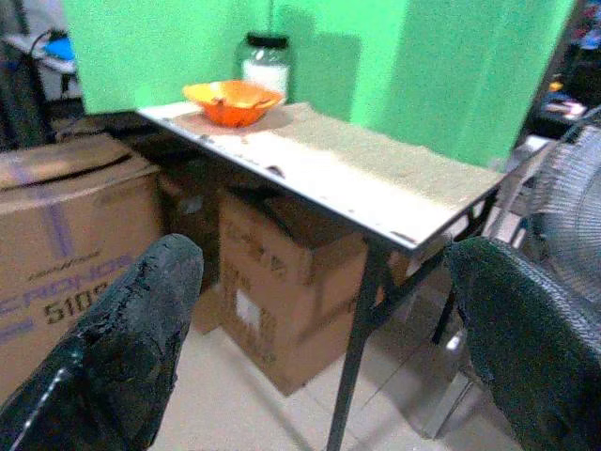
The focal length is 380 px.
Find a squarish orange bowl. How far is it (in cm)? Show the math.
Position in the image: (235, 112)
Edge pixels: (202, 106), (280, 100)
Size in pixels = √((280 - 202)² + (106 - 100)²) = 78 px
Physical size ≈ 15.0 cm
Distance = focal length × physical size / size in pixels = 380 × 15.0 / 78 = 73.1 cm
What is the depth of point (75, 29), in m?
0.694
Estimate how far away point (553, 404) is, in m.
0.064
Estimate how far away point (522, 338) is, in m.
0.071
